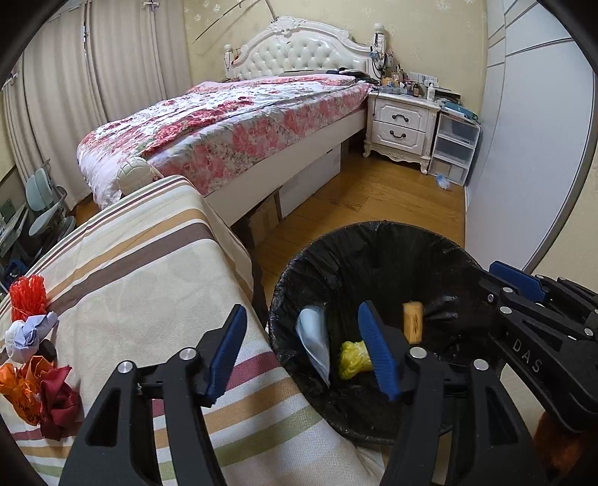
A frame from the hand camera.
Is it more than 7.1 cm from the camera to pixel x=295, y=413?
Yep
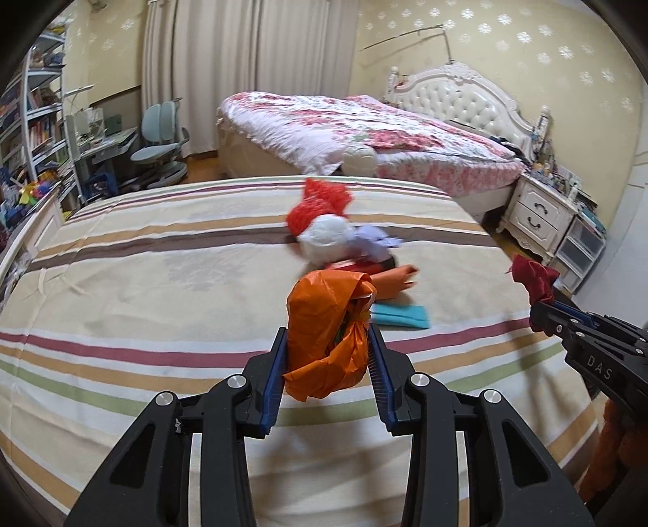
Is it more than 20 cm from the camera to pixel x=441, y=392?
Nope
